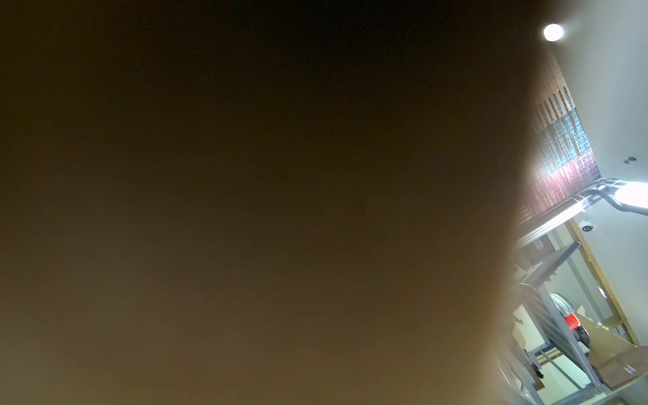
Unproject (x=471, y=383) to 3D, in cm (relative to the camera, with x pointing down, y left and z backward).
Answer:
(4.1, -3.7, -5.2)

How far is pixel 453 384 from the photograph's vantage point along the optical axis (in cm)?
5.1

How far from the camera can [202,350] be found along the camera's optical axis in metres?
0.05

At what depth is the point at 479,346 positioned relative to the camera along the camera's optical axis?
0.05m

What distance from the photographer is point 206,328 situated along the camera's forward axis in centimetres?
4.8

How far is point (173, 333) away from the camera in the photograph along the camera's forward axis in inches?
1.82

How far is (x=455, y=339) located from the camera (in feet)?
0.16

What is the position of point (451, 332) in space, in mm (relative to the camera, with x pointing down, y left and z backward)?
(28, -31, -50)

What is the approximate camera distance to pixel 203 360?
0.05 meters

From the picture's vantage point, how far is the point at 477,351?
1.99 inches

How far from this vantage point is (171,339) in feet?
0.15
